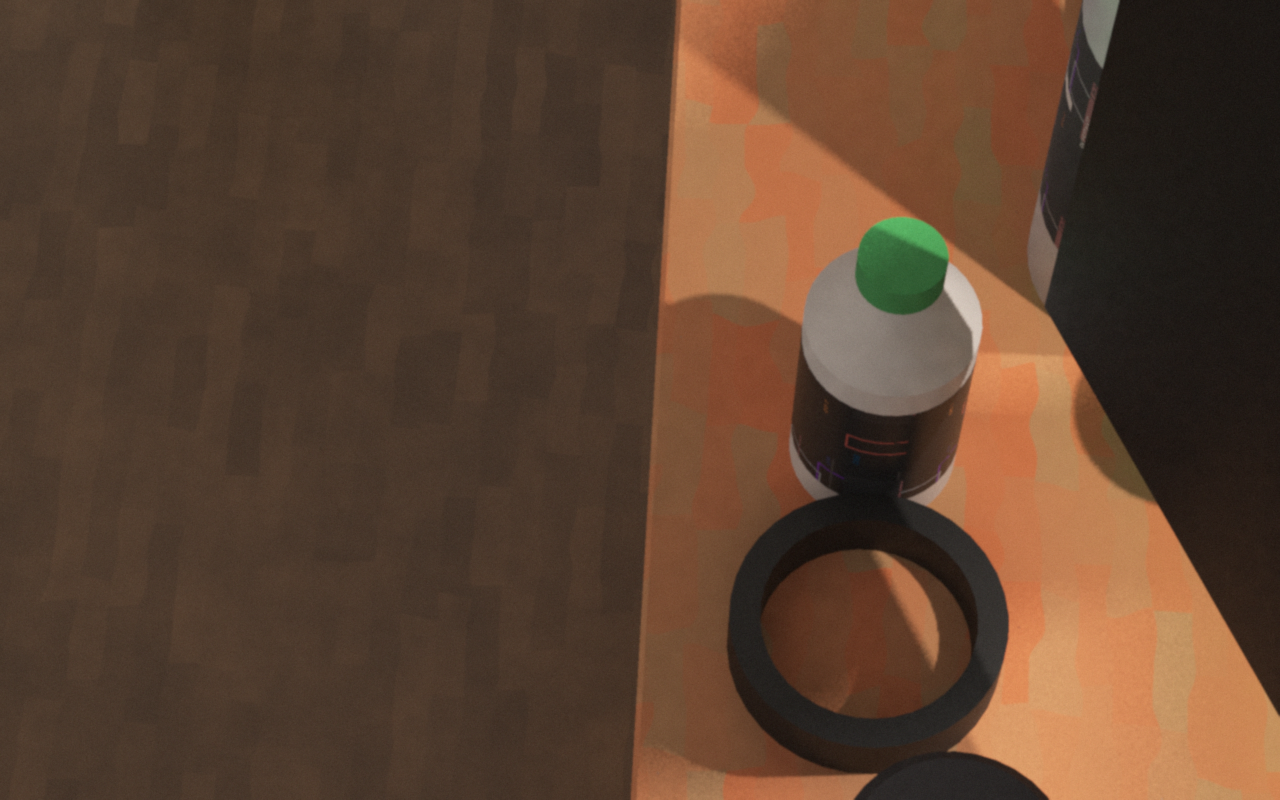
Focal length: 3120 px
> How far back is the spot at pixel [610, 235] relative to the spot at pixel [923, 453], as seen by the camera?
Approx. 1205 mm.
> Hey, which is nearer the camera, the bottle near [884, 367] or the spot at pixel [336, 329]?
The bottle near [884, 367].
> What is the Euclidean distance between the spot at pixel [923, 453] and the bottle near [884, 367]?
Approx. 58 mm.
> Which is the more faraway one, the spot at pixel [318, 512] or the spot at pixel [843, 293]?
The spot at pixel [318, 512].
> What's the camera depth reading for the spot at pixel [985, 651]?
Approx. 1081 mm.
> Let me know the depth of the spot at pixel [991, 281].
Approx. 1181 mm.
